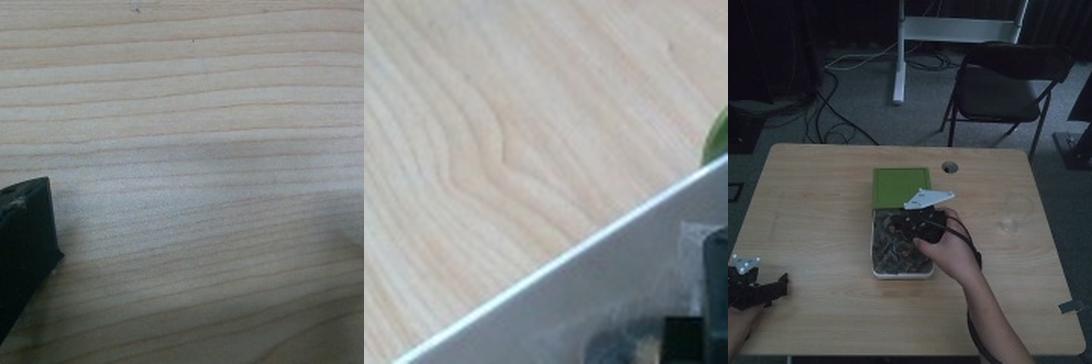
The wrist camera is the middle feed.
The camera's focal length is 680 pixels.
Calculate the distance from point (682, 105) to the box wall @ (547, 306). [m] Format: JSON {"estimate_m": 0.204}
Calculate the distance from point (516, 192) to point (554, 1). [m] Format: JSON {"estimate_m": 0.141}
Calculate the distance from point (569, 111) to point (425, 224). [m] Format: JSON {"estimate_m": 0.089}
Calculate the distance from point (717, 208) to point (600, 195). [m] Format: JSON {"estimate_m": 0.144}
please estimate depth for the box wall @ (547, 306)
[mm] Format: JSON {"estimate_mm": 151}
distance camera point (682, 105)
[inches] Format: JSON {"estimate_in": 13.1}
